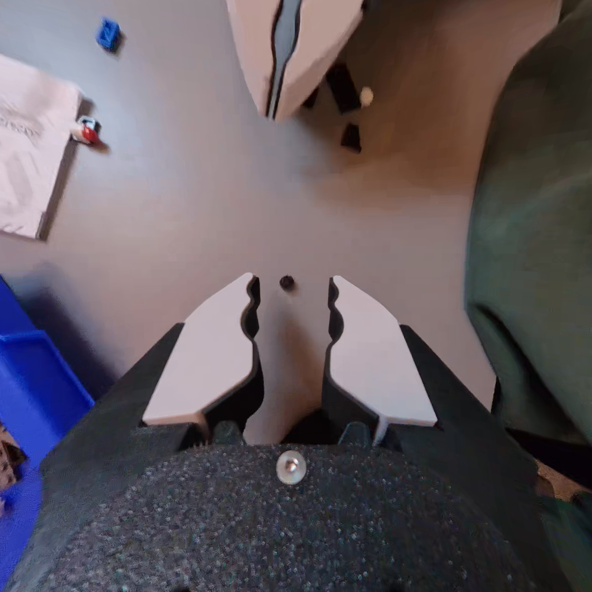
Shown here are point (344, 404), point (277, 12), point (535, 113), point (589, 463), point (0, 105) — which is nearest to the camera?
point (344, 404)

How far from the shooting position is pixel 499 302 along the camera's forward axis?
16.0 cm

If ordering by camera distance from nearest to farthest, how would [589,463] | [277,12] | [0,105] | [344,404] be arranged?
[344,404] → [277,12] → [0,105] → [589,463]

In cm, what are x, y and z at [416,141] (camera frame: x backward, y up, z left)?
(-18.7, 11.6, -9.0)

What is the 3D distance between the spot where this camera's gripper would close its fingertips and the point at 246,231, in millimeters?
54

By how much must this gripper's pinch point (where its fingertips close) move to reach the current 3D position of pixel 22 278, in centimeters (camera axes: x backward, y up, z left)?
(-0.7, 0.1, 16.5)

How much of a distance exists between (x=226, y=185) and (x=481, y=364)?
0.750 ft

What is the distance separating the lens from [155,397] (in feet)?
0.215

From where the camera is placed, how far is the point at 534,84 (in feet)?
0.557

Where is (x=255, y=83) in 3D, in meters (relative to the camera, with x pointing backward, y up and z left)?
(-0.122, 0.105, 0.020)

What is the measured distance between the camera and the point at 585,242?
0.133 meters

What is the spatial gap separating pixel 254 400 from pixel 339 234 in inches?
5.33

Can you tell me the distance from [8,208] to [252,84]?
0.525 ft

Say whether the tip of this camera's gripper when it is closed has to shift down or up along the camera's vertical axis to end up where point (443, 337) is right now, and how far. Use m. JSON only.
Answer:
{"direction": "down", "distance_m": 0.041}

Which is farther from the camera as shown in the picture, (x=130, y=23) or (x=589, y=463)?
(x=589, y=463)

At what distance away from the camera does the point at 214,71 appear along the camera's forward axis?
0.552 feet

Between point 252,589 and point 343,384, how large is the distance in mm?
43

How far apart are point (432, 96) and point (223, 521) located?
26.6cm

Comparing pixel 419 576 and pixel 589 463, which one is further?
pixel 589 463

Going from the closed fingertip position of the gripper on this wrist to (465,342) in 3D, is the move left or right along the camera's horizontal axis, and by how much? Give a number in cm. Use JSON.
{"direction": "right", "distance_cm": 13.0}

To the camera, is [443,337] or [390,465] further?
[443,337]

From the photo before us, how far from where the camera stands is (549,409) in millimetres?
180

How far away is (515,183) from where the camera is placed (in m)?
0.166

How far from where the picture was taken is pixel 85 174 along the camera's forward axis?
15.6 cm

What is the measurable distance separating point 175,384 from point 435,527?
6.5cm

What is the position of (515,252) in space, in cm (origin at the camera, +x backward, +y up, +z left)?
(-15.7, 2.7, -13.9)

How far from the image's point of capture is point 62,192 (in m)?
0.155
